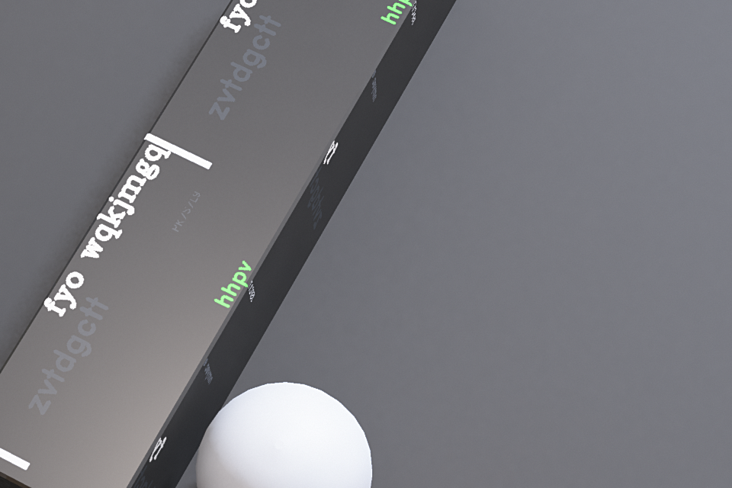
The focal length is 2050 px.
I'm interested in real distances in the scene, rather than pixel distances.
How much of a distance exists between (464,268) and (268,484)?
95 mm

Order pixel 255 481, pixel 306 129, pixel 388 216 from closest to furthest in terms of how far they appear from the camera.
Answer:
pixel 255 481 → pixel 306 129 → pixel 388 216

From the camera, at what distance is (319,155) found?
50.9cm

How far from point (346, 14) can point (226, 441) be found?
0.116 m

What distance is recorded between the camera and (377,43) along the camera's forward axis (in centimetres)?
52.1

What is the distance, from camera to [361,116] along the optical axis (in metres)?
0.528

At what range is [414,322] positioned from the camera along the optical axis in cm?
53.6

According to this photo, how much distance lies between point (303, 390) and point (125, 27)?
5.26 inches

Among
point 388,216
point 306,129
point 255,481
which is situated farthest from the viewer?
point 388,216

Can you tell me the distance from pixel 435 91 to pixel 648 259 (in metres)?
0.075

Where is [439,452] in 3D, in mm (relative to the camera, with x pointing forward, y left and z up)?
(522, -19, -53)

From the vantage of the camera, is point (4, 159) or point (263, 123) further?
point (4, 159)

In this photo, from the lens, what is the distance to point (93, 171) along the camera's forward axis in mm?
554

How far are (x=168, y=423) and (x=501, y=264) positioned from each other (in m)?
0.107

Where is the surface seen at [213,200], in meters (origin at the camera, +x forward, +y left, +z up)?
(0.505, 0.038, 0.011)

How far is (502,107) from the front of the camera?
0.559 m

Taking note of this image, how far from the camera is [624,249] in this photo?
1.781 feet

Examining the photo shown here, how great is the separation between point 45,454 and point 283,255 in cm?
8.0

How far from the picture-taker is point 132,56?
1.861 feet

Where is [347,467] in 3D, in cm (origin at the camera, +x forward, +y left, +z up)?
(48.4, 0.4, -5.3)

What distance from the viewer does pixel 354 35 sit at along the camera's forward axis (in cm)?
52.2
